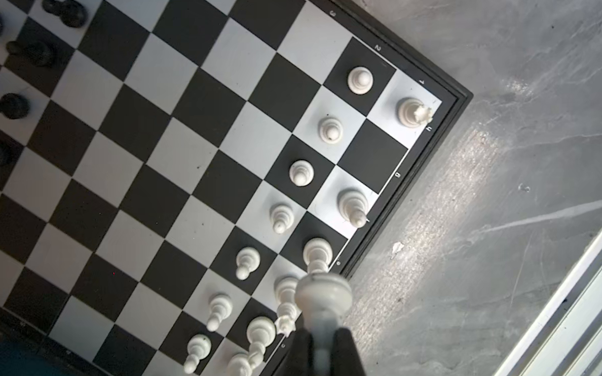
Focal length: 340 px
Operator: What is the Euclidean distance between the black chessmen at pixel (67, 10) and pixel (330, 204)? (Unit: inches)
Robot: Just about 7.9 inches.
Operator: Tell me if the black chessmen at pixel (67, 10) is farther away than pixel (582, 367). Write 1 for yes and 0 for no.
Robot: 0
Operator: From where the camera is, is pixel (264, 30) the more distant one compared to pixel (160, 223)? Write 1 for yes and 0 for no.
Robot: 0
